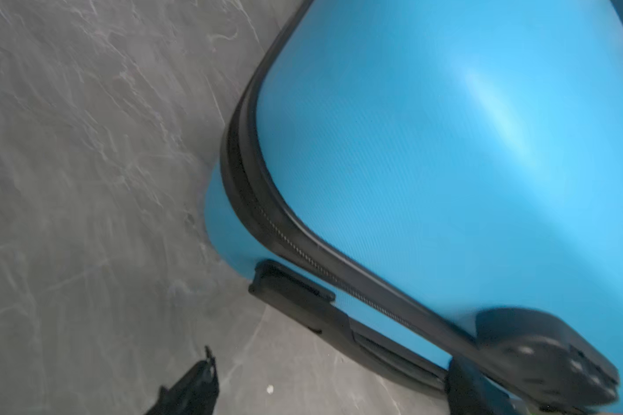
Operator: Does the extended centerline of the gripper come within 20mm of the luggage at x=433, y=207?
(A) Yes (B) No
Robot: (B)
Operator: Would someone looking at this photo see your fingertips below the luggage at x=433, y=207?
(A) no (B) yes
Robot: (B)
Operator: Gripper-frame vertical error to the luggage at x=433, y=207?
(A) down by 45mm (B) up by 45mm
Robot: (B)
